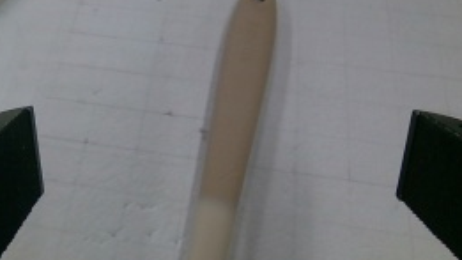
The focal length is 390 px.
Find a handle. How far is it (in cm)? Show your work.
Location: (239, 94)
Opposite edges: (204, 144), (250, 153)
Size in pixels = √((250 − 204)² + (153 − 144)²) = 47 px
Real size ≈ 2.0 cm
Depth = focal length × real size / size in pixels = 390 × 2.0 / 47 = 16.6 cm
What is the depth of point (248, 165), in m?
0.171
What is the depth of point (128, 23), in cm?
20.5
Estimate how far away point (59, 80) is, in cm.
19.1
